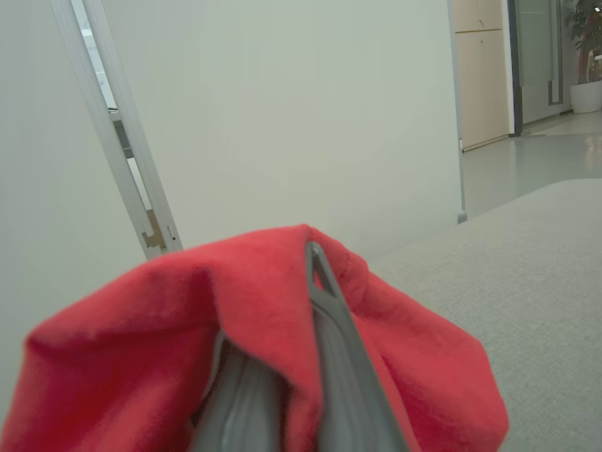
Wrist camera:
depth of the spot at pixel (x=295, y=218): 81 centimetres
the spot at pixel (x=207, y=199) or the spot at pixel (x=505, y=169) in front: the spot at pixel (x=207, y=199)
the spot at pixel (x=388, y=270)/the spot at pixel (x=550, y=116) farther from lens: the spot at pixel (x=550, y=116)
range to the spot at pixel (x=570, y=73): 388 centimetres
